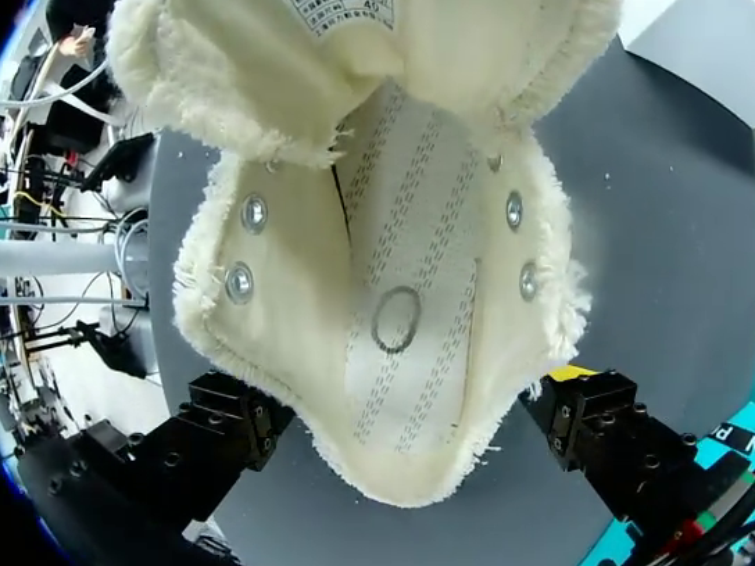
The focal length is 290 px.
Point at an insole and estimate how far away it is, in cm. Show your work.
Location: (408, 167)
Edge pixels: (351, 267), (475, 267)
Span in the image = 475 − 351 = 124 px
Actual span ≈ 6.0 cm
Depth = focal length × actual span ÷ span in the image = 290 × 6.0 ÷ 124 = 14.0 cm
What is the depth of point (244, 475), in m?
0.149
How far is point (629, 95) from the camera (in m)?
0.151
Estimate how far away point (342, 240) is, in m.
0.133
